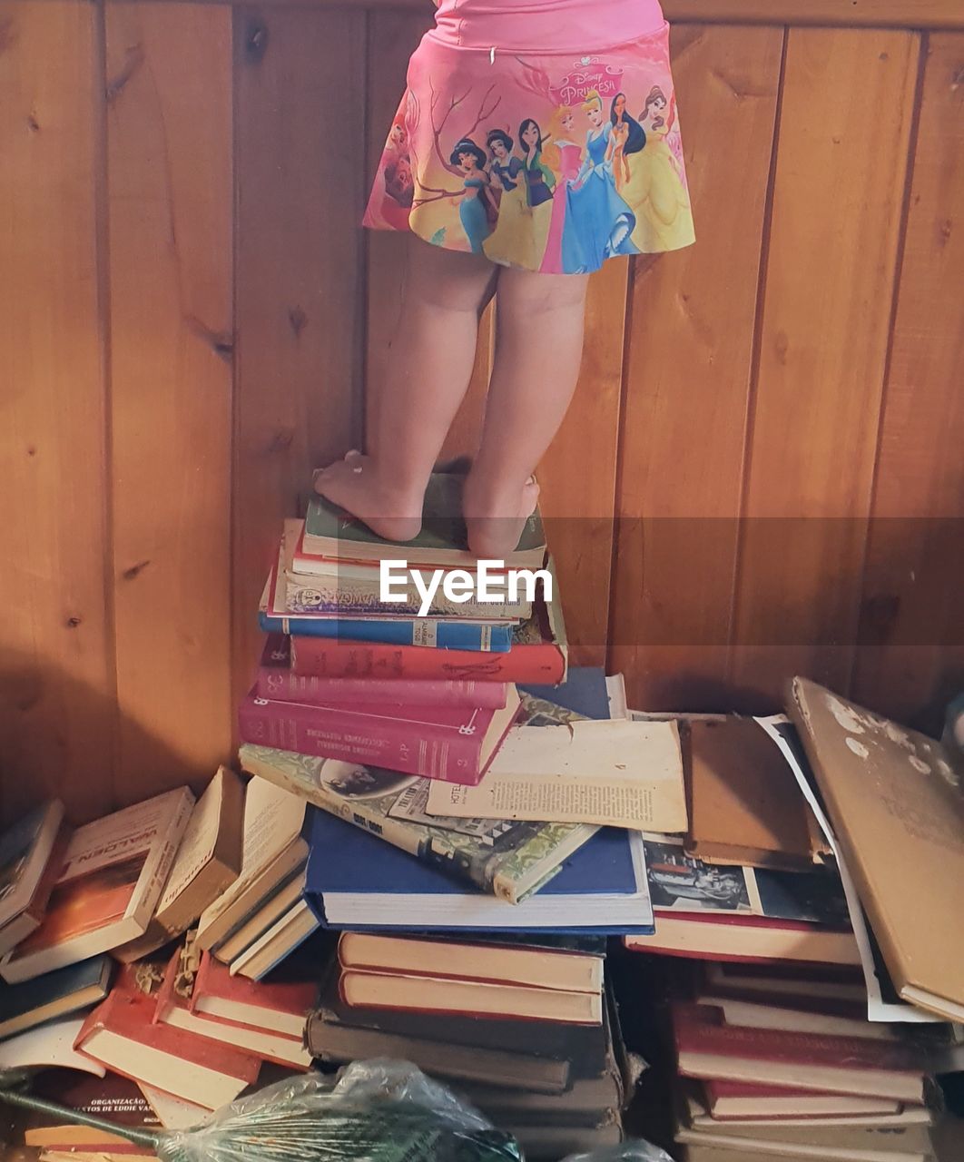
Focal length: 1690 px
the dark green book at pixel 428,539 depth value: 4.8ft
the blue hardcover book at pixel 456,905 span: 0.9ft
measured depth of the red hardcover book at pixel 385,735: 4.7ft
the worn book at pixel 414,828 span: 0.9ft
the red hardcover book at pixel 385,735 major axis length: 0.7ft
